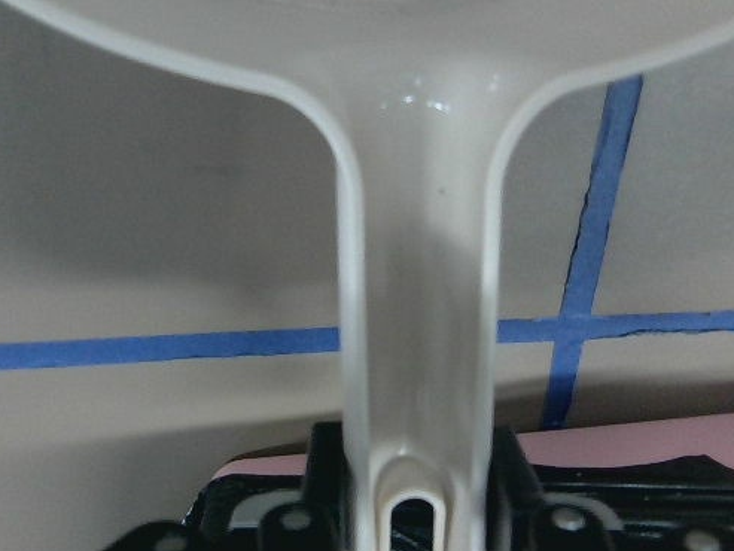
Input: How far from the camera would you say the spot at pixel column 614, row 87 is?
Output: It's roughly 19.2 cm from the lens.
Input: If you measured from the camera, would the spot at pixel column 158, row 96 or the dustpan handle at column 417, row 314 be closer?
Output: The dustpan handle at column 417, row 314, it seems.
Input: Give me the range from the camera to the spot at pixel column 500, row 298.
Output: Depth: 21.6 cm.
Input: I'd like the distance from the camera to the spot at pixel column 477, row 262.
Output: The spot at pixel column 477, row 262 sits about 14.3 cm away.
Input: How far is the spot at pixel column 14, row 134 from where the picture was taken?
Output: Roughly 17.8 cm from the viewpoint.
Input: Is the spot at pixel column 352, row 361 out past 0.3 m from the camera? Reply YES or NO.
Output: NO.
